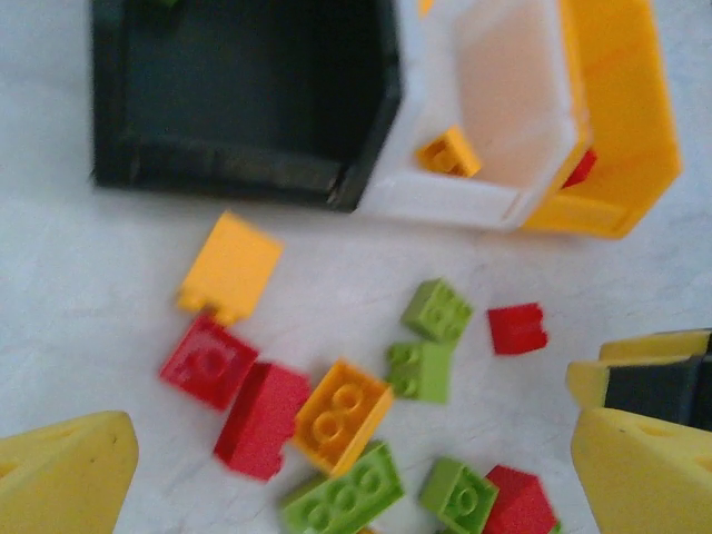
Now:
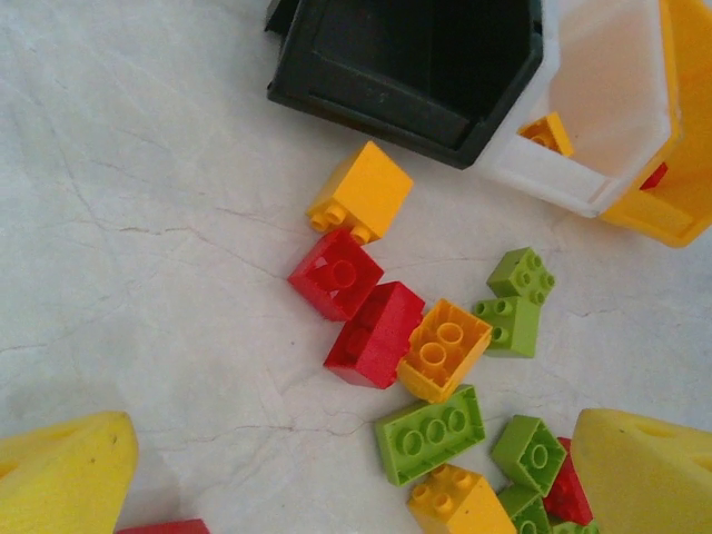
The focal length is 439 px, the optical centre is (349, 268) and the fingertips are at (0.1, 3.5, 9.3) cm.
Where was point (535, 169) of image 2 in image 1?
[431, 198]
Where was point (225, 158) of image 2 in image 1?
[67, 253]
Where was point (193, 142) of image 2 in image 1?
[25, 243]
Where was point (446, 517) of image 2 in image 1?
out of view
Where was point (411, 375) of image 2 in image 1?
[303, 455]
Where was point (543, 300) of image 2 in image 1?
[461, 333]
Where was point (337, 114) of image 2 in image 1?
[182, 187]
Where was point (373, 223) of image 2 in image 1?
[238, 301]
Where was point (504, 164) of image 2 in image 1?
[394, 199]
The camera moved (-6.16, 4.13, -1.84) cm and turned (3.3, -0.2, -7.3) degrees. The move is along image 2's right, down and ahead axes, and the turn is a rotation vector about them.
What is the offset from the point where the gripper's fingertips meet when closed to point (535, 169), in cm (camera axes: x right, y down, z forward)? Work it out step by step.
Same point in image 1: (431, 198)
Lens distortion: small
Without the rotation = (431, 198) rotated by (-3.3, 0.2, 7.3) degrees = (439, 235)
Parallax in x = 439 - 535 = -96 px
Pixels from centre = 439 - 349 = 90 px
Depth = (focal length × move right - pixels from centre × move ahead) / parallax = (439 × (-6.16) - 90 × (-1.84)) / (-96) = (-2704.24 - (-165.6)) / (-96) = -2538.64 / (-96) = 26.4 cm
Right of the camera = (x - centre x) × depth / focal length = (535 - 349) × 26.4 / 439 = 11.2 cm
Down from the camera = (y - centre y) × depth / focal length = (169 - 268) × 26.4 / 439 = -6.0 cm
From the fingertips = (right, down, depth) - fingertips = (11.2, -6.0, 26.4) - (0.1, 3.5, 9.3) = (11.1, -9.5, 17.1) cm
Between the fingers? no
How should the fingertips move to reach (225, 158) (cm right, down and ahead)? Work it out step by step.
Same point in image 1: (67, 253)
Lens distortion: small
Without the rotation = (67, 253) rotated by (-3.3, 0.2, 7.3) degrees = (72, 243)
Parallax in x = 72 - 225 = -153 px
Pixels from centre = 72 - 349 = -277 px
Depth = (focal length × move right - pixels from centre × move ahead) / parallax = (439 × (-6.16) - (-277) × (-1.84)) / (-153) = (-2704.24 - 509.68) / (-153) = -3213.92 / (-153) = 21.0 cm
Right of the camera = (x - centre x) × depth / focal length = (225 - 349) × 21.0 / 439 = -5.9 cm
Down from the camera = (y - centre y) × depth / focal length = (158 - 268) × 21.0 / 439 = -5.3 cm
From the fingertips = (right, down, depth) - fingertips = (-5.9, -5.3, 21.0) - (0.1, 3.5, 9.3) = (-6.0, -8.8, 11.7) cm
Between the fingers? no
